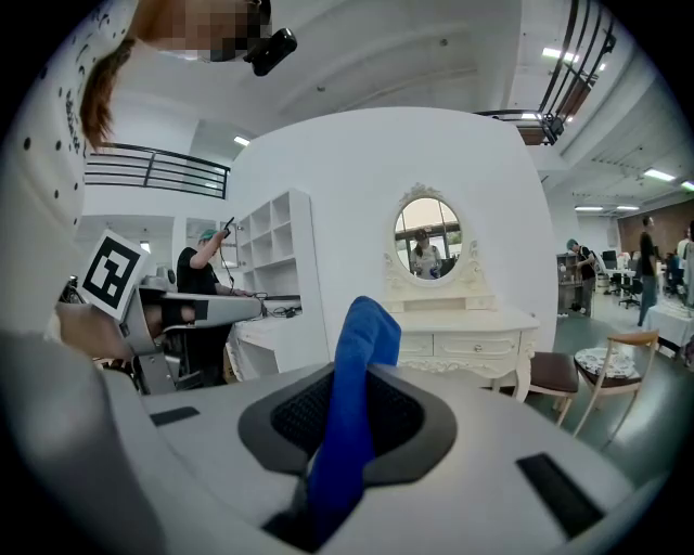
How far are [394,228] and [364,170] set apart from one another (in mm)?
570

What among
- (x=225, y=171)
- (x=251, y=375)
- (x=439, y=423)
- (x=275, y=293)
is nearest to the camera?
(x=439, y=423)

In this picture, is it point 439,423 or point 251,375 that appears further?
point 251,375

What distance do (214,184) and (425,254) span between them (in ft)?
13.037

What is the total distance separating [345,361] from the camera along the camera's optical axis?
99 millimetres

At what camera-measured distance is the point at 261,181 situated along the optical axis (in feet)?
6.417

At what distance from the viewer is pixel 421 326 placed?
0.735 metres

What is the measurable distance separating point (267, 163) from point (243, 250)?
51.98 inches

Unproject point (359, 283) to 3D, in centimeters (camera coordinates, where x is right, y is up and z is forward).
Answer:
(7.5, -1.1, 132.5)

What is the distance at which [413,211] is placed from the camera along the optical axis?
1.060 meters

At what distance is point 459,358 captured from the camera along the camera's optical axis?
25.00 inches

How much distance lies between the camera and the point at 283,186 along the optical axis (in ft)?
5.624

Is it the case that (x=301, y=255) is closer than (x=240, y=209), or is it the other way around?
(x=301, y=255)

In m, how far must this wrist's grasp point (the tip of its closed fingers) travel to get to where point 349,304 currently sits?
1.295

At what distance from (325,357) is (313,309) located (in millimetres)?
509

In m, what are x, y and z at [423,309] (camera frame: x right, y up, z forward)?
(0.474, -0.177, 1.003)

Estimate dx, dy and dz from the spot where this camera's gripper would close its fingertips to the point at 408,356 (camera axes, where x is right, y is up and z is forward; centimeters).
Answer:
(29.8, -31.9, 65.2)

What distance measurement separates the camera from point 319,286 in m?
1.550

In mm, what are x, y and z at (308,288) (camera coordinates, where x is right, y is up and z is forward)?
(-370, -60, 1425)

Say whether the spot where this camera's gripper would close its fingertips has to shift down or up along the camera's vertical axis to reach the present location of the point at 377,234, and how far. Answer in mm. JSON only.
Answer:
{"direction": "up", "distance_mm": 412}

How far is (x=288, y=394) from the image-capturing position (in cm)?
6.4

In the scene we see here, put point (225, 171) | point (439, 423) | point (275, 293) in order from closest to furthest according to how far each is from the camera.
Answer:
point (439, 423) < point (275, 293) < point (225, 171)

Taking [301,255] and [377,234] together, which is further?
[301,255]

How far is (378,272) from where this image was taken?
122.9cm

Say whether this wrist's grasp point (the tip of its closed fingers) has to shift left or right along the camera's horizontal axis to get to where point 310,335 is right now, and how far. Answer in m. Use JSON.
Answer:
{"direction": "left", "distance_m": 0.343}

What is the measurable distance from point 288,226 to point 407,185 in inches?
40.37

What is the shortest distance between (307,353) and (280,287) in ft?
2.818
